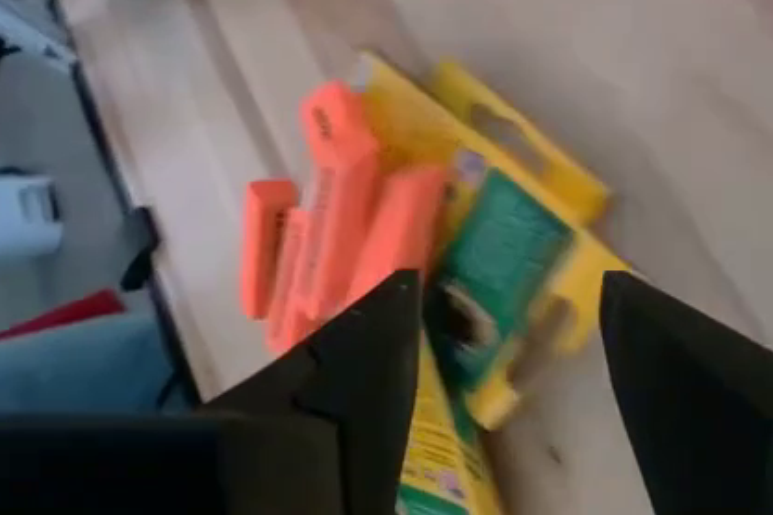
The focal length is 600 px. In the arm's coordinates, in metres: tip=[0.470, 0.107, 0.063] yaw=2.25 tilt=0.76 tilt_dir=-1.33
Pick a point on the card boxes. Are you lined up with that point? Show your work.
Card boxes: at (492, 273)
Spot straight below the gripper: (662, 248)
Offset right in the picture ≈ -0.041 m
Offset up in the picture ≈ -0.008 m
Picture right, in the arm's axes = (cos(yaw), sin(yaw)) = (cos(2.25), sin(2.25)) = (-0.628, 0.778)
Picture up, in the arm's axes = (-sin(yaw), cos(yaw)) = (-0.778, -0.628)
Move = offset right · picture right + offset up · picture up = -0.041 · (-0.628, 0.778) + (-0.008) · (-0.778, -0.628) = (0.032, -0.027) m
Goal = tip + move = (0.470, 0.107) + (0.032, -0.027) = (0.502, 0.080) m
Distance to move = √(0.032² + (-0.027)²) = 0.042 m
Lined up (within 0.02 m)? 0.042 ≥ 0.02, so no
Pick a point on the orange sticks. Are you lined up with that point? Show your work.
Orange sticks: at (336, 217)
Spot straight below the gripper: (662, 248)
Offset right in the picture ≈ -0.078 m
Offset up in the picture ≈ 0.007 m
Picture right, in the arm's axes = (cos(yaw), sin(yaw)) = (cos(2.25), sin(2.25)) = (-0.628, 0.778)
Picture up, in the arm's axes = (-sin(yaw), cos(yaw)) = (-0.778, -0.628)
Move = offset right · picture right + offset up · picture up = -0.078 · (-0.628, 0.778) + 0.007 · (-0.778, -0.628) = (0.044, -0.065) m
Goal = tip + move = (0.470, 0.107) + (0.044, -0.065) = (0.514, 0.042) m
Distance to move = √(0.044² + (-0.065)²) = 0.078 m
Lined up (within 0.02 m)? 0.078 ≥ 0.02, so no
